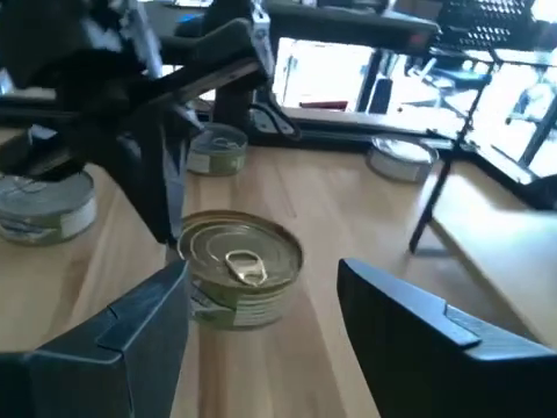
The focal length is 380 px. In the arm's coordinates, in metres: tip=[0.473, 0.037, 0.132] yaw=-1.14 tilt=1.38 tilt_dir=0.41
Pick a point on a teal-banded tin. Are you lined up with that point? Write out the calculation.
Teal-banded tin: pixel (43, 210)
Where the gripper would land if lowered straight down: below the image
Gap right in the image ~ -0.152 m
Gap up in the image ~ 0.170 m
Image right, in the arm's axes = (cos(yaw), sin(yaw)) = (cos(-1.14), sin(-1.14)) = (0.418, -0.909)
Image up, in the arm's axes = (-sin(yaw), cos(yaw)) = (0.909, 0.418)
Move = gap right * image right + gap up * image up = -0.152 * (0.418, -0.909) + 0.170 * (0.909, 0.418) = (0.091, 0.209) m
Goal = tip + move = (0.473, 0.037) + (0.091, 0.209) = (0.564, 0.246) m
Length of the move = sqrt(0.091**2 + 0.209**2) = 0.228 m
Lined up (within 0.02 m)? 0.228 >= 0.02, so no
